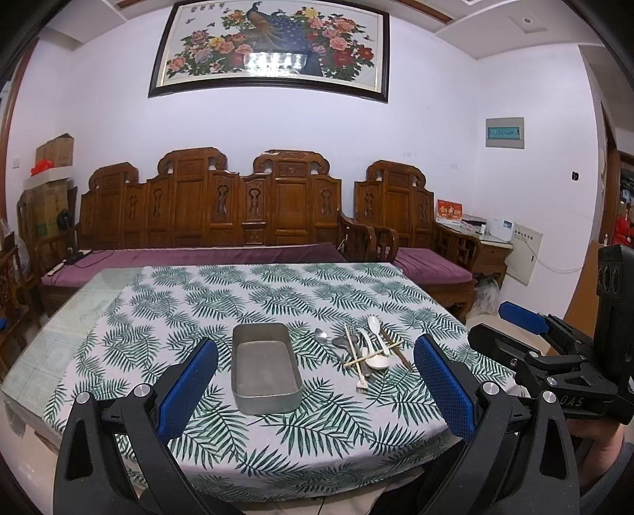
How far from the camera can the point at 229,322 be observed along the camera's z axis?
610 millimetres

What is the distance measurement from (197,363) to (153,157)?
6.167ft

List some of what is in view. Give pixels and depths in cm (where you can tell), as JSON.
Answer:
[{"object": "empty grey metal tray", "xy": [264, 365], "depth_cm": 48.2}, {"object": "carved wooden sofa", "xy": [222, 214], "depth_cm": 151.5}, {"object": "table", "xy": [71, 317]}]

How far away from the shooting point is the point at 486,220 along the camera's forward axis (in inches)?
70.18

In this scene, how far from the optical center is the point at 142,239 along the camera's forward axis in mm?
1398

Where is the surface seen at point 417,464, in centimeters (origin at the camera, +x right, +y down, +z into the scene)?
(23.7, 45.7, 39.6)

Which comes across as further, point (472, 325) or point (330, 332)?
point (472, 325)

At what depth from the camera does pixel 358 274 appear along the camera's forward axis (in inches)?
38.42

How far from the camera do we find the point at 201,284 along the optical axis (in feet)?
2.592

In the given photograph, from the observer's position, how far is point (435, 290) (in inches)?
50.31

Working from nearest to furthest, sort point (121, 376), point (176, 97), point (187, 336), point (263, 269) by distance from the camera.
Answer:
point (121, 376), point (187, 336), point (263, 269), point (176, 97)

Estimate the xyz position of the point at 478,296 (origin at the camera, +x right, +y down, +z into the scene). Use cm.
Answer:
(132.1, 22.4, 165.9)

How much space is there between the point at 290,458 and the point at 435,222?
6.330 ft

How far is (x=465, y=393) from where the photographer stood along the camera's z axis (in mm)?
70

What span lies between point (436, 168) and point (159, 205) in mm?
2190

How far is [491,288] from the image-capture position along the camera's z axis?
1.645 metres

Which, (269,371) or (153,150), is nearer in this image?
(269,371)

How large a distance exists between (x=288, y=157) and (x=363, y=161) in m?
0.554
